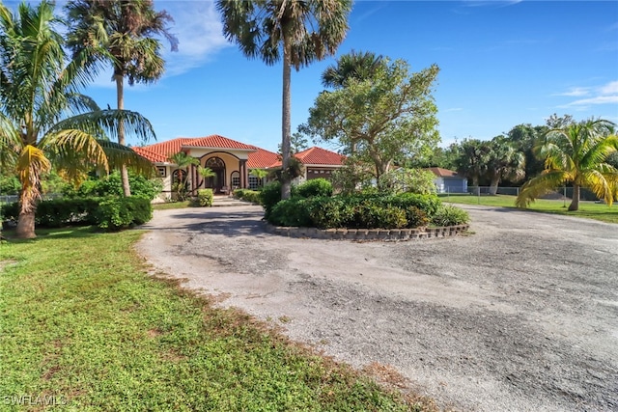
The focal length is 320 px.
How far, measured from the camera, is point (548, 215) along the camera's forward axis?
1616cm

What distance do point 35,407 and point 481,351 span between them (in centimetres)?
398

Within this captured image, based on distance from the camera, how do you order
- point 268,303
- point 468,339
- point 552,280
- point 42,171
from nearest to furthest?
point 468,339 < point 268,303 < point 552,280 < point 42,171

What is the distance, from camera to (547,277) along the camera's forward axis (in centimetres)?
590

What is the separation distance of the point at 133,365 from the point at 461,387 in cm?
296

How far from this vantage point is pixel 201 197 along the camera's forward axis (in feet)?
76.5

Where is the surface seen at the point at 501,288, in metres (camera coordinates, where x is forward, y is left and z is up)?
(5.28, -3.16, -1.36)

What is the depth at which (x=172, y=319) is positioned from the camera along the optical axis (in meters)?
4.03

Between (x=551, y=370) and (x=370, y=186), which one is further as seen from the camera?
(x=370, y=186)

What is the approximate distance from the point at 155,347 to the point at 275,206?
8.49 metres

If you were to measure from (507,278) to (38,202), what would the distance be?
1508 cm

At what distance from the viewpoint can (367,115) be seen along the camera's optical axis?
11484 millimetres

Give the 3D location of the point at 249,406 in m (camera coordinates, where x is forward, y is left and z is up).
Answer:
(2.50, 0.46, -1.56)

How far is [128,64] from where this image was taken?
15633 mm

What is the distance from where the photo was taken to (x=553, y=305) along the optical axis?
4.56 meters

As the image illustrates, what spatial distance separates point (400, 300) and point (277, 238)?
18.8ft

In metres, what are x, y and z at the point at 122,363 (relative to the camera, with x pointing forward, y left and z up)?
(3.07, 1.78, -1.50)

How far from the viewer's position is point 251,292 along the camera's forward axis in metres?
5.06

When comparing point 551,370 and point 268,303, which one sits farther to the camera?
point 268,303

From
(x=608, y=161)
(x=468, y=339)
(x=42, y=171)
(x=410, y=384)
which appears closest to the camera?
(x=410, y=384)

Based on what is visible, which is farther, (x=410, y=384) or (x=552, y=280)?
(x=552, y=280)

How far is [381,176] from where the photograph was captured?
11547mm

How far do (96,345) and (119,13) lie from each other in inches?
666
